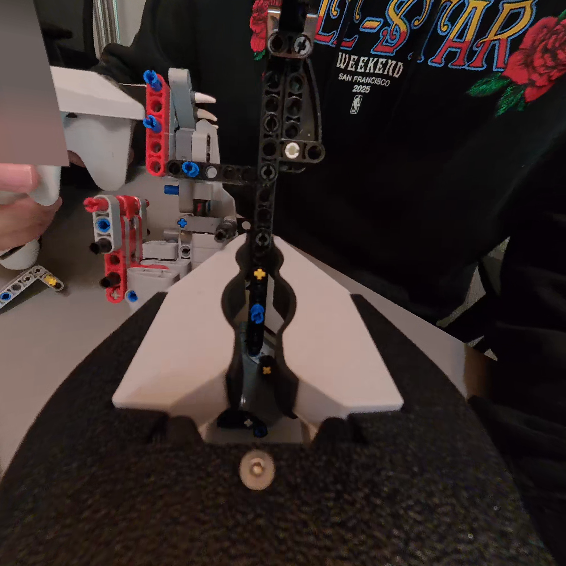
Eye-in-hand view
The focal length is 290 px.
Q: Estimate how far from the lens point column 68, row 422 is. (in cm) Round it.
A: Roughly 6 centimeters
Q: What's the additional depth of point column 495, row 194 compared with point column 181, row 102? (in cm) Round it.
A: Roughly 15 centimeters
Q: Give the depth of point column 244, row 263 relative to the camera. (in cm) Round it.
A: Roughly 12 centimeters
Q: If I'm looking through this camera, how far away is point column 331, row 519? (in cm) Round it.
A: Roughly 5 centimeters
